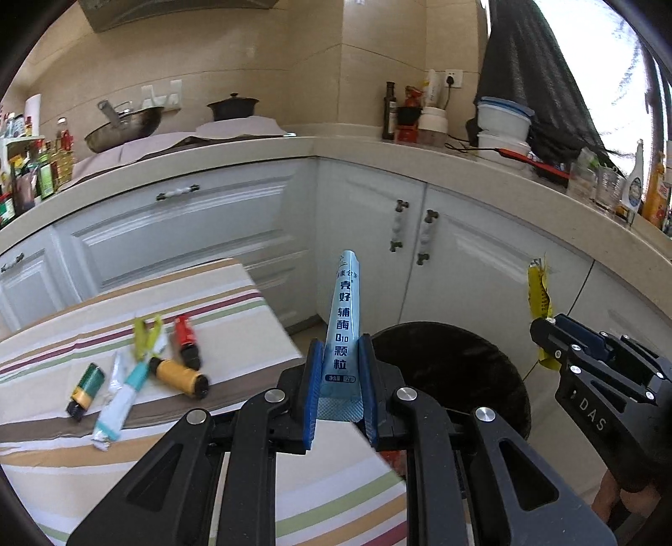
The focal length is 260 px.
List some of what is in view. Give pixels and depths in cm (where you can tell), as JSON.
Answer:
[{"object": "light-blue foil sachet", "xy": [343, 332], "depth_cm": 12.1}, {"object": "bright window", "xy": [588, 63]}, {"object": "L-shaped counter", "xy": [260, 158], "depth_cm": 60.3}, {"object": "striped tablecloth", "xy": [218, 303], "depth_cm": 30.4}]

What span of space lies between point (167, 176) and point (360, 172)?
1.569 ft

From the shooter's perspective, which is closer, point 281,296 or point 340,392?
point 340,392

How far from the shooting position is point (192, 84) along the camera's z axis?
723 mm

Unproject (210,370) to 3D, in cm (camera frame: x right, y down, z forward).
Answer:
(-12.5, 8.5, 21.6)

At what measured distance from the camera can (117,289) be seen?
0.31 meters

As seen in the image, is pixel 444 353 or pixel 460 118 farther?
pixel 460 118

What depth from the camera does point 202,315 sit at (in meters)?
0.28

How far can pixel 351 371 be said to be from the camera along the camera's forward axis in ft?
0.36

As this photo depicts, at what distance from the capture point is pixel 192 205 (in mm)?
570

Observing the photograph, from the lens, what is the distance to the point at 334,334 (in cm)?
12.0

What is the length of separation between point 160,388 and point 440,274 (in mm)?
500

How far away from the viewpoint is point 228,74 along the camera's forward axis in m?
0.79

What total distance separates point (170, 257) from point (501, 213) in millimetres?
768

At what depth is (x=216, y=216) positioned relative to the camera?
0.63 m

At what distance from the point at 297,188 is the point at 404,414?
747 mm

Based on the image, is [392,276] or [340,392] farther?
[392,276]

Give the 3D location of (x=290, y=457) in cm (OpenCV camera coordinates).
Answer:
(-3.6, 12.9, 15.6)
